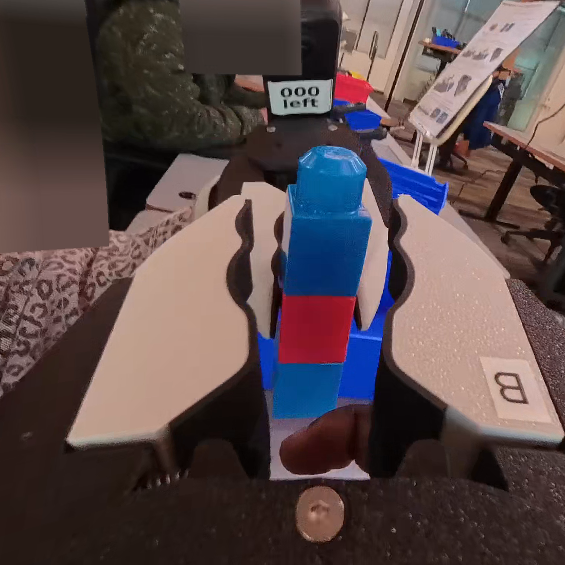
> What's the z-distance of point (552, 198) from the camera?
The range from the camera to point (552, 198) is 221.2cm.
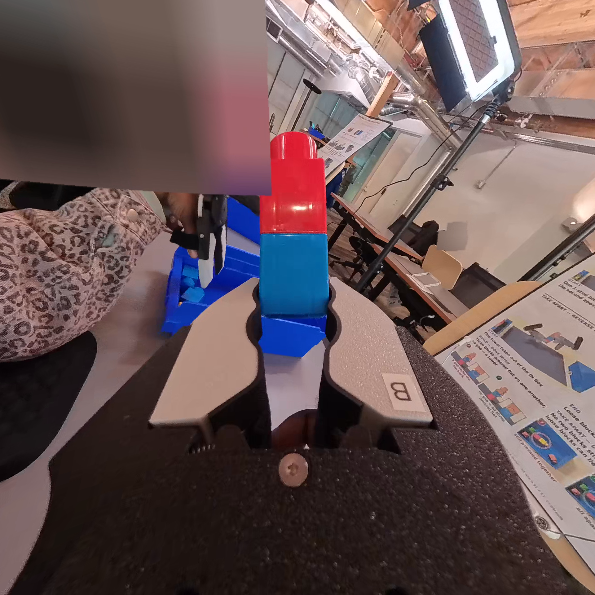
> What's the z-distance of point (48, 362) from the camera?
The range from the camera to point (48, 362) is 28.9cm.
